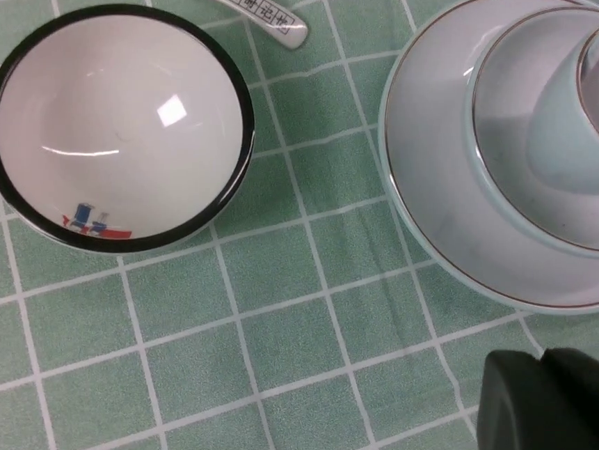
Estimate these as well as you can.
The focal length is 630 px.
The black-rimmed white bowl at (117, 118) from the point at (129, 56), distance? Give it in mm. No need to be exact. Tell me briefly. Close to 29mm.
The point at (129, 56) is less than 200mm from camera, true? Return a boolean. false
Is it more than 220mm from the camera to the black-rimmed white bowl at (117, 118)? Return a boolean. true
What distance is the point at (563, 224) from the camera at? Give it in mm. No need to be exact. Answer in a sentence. Its depth is about 333mm.
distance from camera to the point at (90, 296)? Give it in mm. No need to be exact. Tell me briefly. 302mm or so.
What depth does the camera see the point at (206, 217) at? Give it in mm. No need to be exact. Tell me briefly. Somewhere near 265mm.
